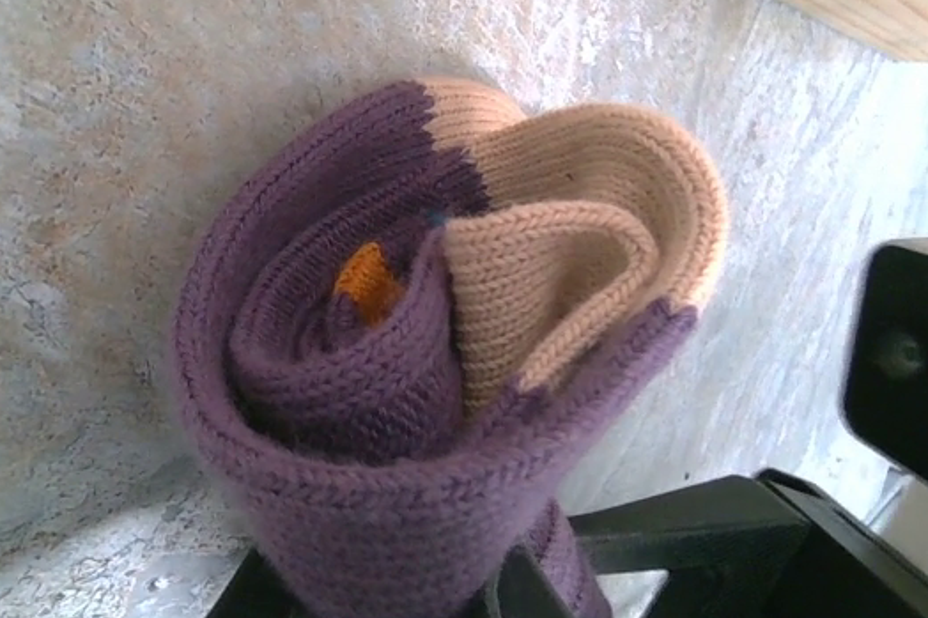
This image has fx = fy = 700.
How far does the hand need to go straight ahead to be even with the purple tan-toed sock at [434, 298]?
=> Around 0.7 cm.
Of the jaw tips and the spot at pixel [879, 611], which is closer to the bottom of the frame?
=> The spot at pixel [879, 611].
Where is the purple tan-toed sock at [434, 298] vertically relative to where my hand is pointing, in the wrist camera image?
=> Up: 3.0 cm.
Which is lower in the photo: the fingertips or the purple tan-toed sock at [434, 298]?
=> The fingertips.
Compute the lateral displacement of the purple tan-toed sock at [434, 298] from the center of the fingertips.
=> Right: 0.6 cm.
